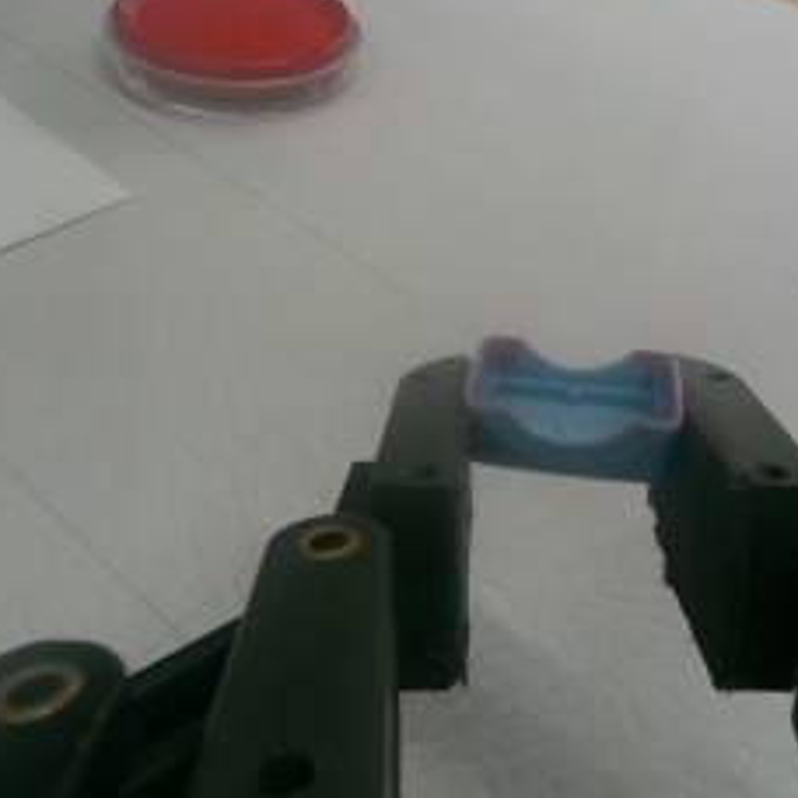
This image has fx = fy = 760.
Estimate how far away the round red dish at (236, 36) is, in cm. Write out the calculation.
Actual size ~ 7.4 cm
Opposite edges: (113, 36), (358, 36)
Size in the image = 358 - 113 = 245 px
Depth = focal length * actual size / size in the image = 760 * 7.4 / 245 = 23.0 cm
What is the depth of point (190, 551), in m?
0.14
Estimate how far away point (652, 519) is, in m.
0.16
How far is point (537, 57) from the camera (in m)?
0.29
